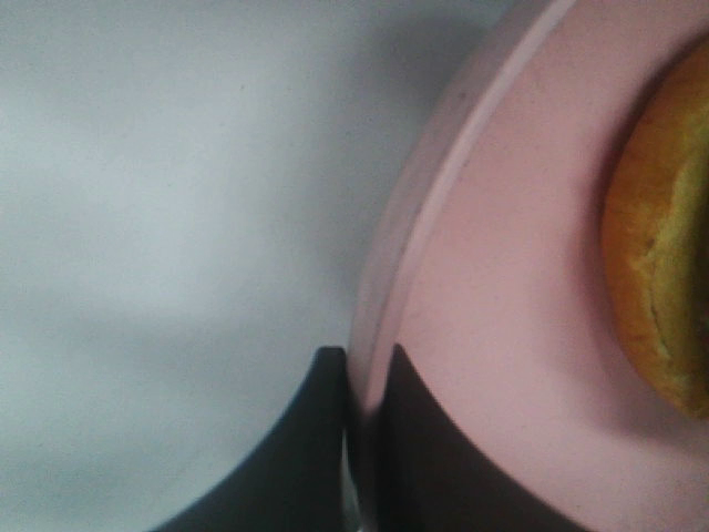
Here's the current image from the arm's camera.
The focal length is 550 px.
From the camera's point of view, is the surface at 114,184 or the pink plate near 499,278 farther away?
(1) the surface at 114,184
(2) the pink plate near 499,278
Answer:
(1) the surface at 114,184
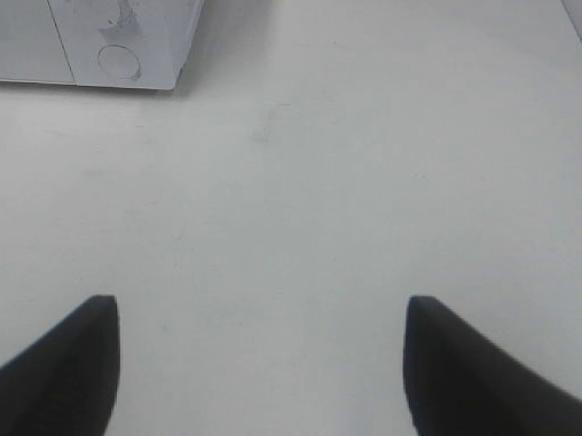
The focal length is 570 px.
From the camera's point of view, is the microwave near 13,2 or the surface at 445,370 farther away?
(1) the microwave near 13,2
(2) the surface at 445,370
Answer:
(1) the microwave near 13,2
